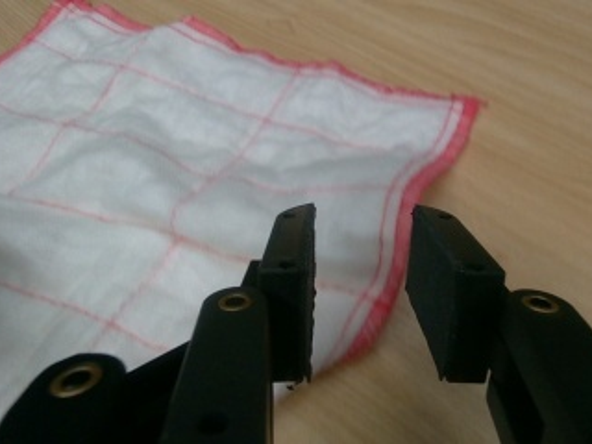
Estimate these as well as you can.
1. does the camera sit more than 120 millimetres from point (352, 237)
Yes.
2. does the camera sit more than 500 millimetres from point (28, 65)
No.
3. does the camera sit more than 480 millimetres from point (293, 24)
No.
4. does the camera sit more than 300 millimetres from point (406, 417)
No.
